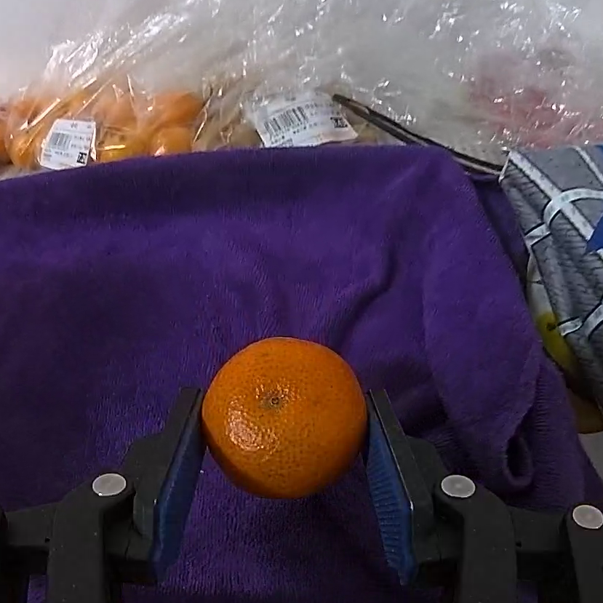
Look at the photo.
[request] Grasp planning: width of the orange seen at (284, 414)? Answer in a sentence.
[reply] I'd estimate 1.6 inches.
